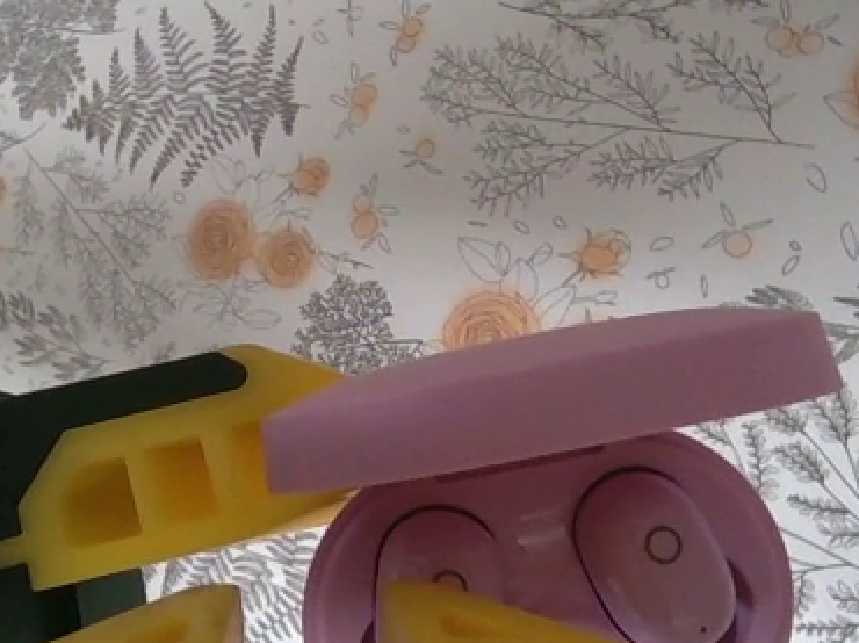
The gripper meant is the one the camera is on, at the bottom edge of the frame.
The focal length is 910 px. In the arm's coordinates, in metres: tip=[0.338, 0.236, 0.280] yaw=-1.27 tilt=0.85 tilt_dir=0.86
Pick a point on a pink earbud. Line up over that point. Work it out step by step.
Pink earbud: at (658, 569)
Where the gripper would land: (376, 609)
Offset right in the image ≈ 0.028 m
Offset up in the image ≈ 0.004 m
Image right, in the arm's axes = (cos(yaw), sin(yaw)) = (cos(-1.27), sin(-1.27)) = (0.296, -0.955)
Image up, in the arm's axes = (-sin(yaw), cos(yaw)) = (0.955, 0.296)
Move = offset right × image right + offset up × image up = 0.028 × (0.296, -0.955) + 0.004 × (0.955, 0.296) = (0.012, -0.026) m
Target = tip + move = (0.338, 0.236) + (0.012, -0.026) = (0.350, 0.210) m
Length of the move = √(0.012² + (-0.026)²) = 0.029 m
Lined up to begin with (within 0.02 m)? 0.029 ≥ 0.02, so no
